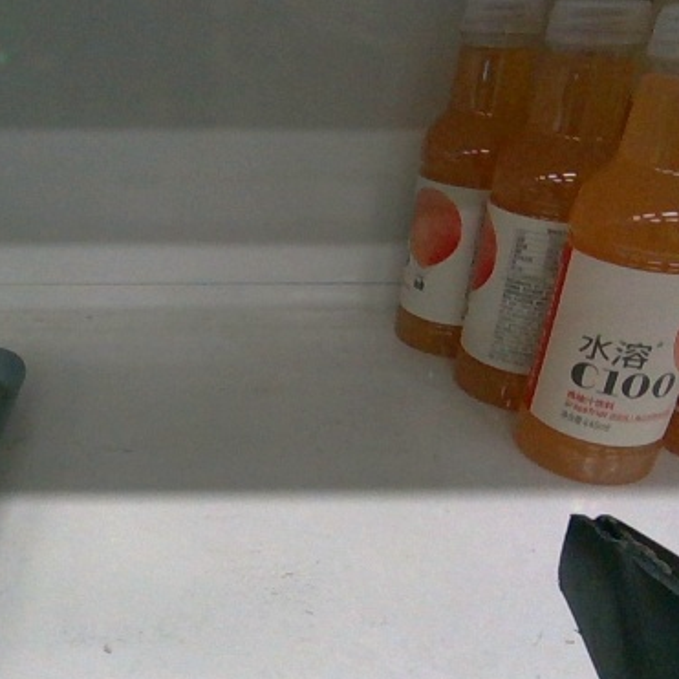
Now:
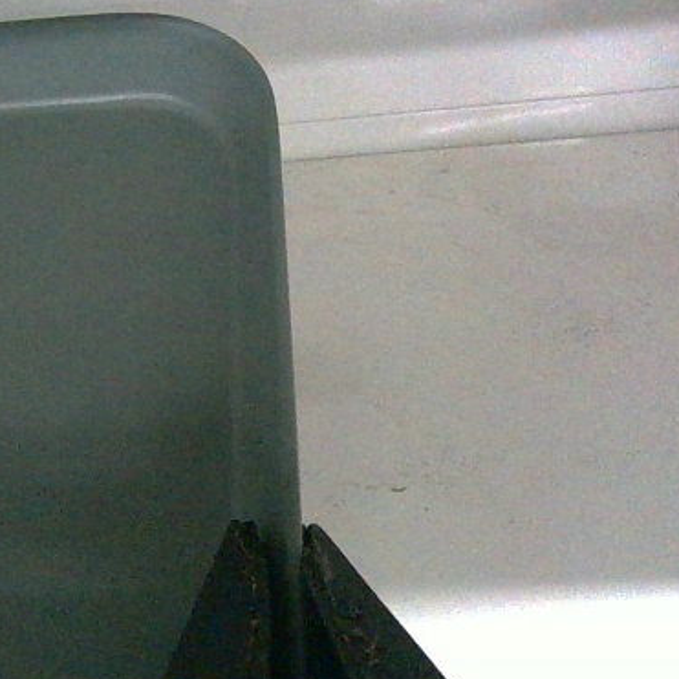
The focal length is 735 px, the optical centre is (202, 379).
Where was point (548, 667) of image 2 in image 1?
[191, 520]
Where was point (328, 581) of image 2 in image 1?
on the gripper
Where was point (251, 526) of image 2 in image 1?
on the gripper
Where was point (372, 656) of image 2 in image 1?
on the gripper
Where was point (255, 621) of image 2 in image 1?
on the gripper
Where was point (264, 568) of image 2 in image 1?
on the gripper
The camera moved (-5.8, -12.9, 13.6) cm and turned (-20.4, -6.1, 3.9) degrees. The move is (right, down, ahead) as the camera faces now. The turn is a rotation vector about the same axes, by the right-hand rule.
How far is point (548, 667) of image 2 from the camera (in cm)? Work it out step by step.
Match in image 1: (191, 520)
Lens distortion: small
With the camera's turn undone = (191, 520) rotated by (20.4, 6.1, -3.9) degrees = (271, 253)
Shift in y = 253 - 667 = -414 px
Pixels from centre = 253 - 379 = -126 px
Depth = (focal length · move down - pixels from centre · move ahead) / shift = (735 · (-12.9) - (-126) · 13.6) / (-414) = (-9481.5 - (-1713.6)) / (-414) = -7767.9 / (-414) = 18.8 cm
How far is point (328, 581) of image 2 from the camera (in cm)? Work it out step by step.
Match in image 1: it moves with the camera, so can't triangulate
Estimated depth ≈ 8.4 cm
